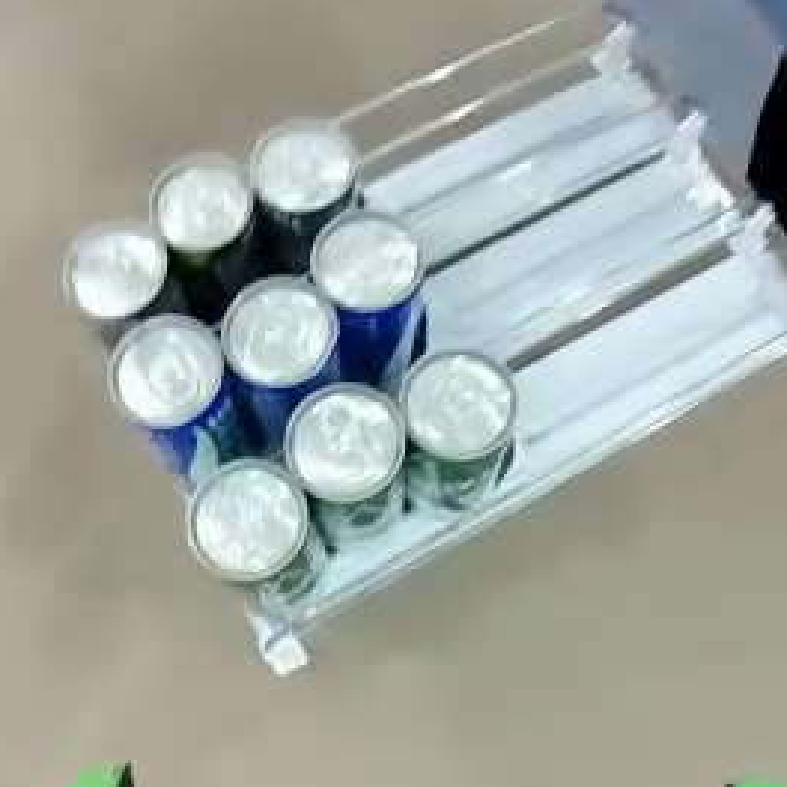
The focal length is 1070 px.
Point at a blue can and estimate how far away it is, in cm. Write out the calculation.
Location: (368, 263)
Edge pixels: (338, 313), (420, 286)
Apparent size = sqrt((420 - 338)^2 + (313 - 286)^2) = 86 px
Physical size ≈ 3.9 cm
Distance = focal length * physical size / apparent size = 1070 * 3.9 / 86 = 48.5 cm
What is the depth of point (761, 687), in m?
0.57
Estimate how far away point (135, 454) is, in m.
0.60
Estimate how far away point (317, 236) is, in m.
0.48
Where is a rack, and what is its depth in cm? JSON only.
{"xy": [594, 257], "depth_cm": 62.3}
